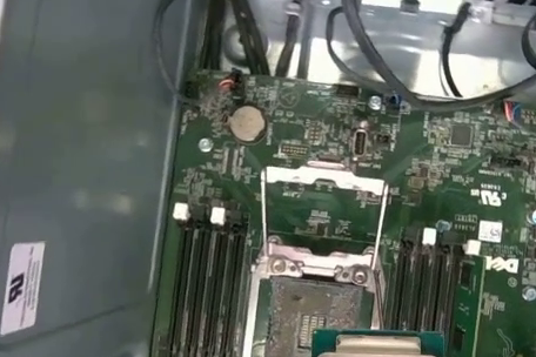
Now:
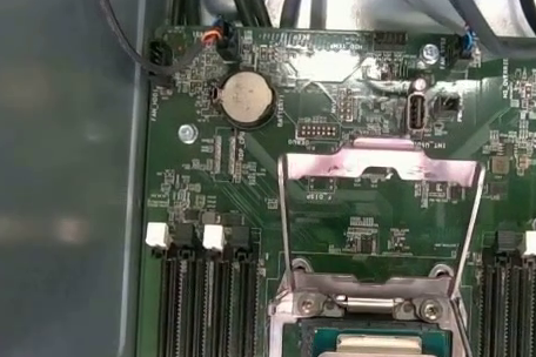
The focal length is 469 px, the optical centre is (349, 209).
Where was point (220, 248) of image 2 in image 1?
[222, 223]
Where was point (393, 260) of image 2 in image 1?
[337, 241]
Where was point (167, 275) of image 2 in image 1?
[184, 239]
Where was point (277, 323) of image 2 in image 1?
[256, 278]
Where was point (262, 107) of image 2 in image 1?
[257, 131]
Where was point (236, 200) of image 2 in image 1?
[235, 192]
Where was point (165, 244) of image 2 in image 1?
[185, 218]
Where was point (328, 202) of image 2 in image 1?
[297, 199]
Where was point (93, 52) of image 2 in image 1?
[151, 91]
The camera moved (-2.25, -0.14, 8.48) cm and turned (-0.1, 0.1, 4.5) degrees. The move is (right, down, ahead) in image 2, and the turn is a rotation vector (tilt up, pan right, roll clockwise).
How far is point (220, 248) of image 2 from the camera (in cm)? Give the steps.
Match in image 1: (222, 223)
Lens distortion: small
Without the rotation = (222, 223) rotated by (0.1, -0.1, -4.5) degrees = (223, 232)
Parallax in y = 232 - 248 = -16 px
Pixels from centre = 232 - 209 = 23 px
Depth = (focal length * move down - pixels from centre * move ahead) / parallax = (469 * (-0.14) - 23 * 8.48) / (-16) = (-65.66 - 195.04) / (-16) = -260.7 / (-16) = 16.3 cm
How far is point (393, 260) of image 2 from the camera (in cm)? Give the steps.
Match in image 1: (337, 241)
Lens distortion: small
Without the rotation = (337, 241) rotated by (0.1, -0.1, -4.5) degrees = (339, 241)
Parallax in x = 339 - 393 = -54 px
Pixels from centre = 339 - 349 = -10 px
Depth = (focal length * move right - pixels from centre * move ahead) / parallax = (469 * (-2.25) - (-10) * 8.48) / (-54) = (-1055.25 - (-84.8)) / (-54) = -970.45 / (-54) = 18.0 cm
